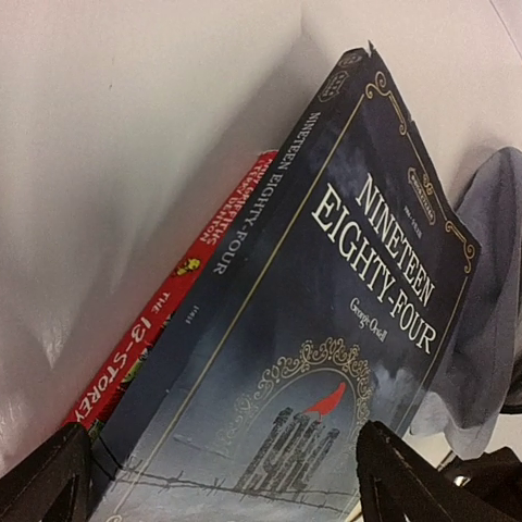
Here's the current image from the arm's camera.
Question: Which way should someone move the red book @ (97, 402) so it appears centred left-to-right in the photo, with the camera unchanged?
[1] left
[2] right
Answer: 2

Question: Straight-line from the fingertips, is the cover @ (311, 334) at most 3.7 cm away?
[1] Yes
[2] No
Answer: 2

